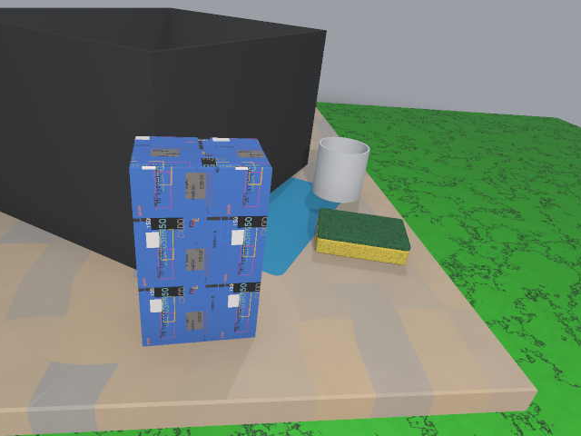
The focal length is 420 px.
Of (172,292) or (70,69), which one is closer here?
(172,292)

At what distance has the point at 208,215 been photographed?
30.3 centimetres

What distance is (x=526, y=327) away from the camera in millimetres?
1889

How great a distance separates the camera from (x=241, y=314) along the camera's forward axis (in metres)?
0.357

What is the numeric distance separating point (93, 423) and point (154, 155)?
202 millimetres

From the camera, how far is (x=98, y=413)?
0.300 meters

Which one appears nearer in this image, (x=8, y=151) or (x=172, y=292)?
(x=172, y=292)

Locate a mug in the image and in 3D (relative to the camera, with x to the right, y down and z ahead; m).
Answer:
(339, 169), at (0.070, -0.069, 0.608)

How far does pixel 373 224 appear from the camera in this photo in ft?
1.736

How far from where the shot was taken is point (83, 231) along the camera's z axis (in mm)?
448

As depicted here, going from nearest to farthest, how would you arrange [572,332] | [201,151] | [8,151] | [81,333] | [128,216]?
[201,151]
[81,333]
[128,216]
[8,151]
[572,332]

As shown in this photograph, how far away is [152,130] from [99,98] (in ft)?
0.195

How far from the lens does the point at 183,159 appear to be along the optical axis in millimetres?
292

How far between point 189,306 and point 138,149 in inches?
5.14

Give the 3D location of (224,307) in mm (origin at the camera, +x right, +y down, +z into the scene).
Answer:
(-55, 74, 349)

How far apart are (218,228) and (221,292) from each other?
60 mm

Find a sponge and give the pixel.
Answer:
(362, 236)

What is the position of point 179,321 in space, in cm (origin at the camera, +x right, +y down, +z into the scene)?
(-9.2, 8.5, 34.4)

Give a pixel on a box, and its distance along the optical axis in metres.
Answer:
[199, 236], 0.309 metres

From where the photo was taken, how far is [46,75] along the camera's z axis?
378 mm
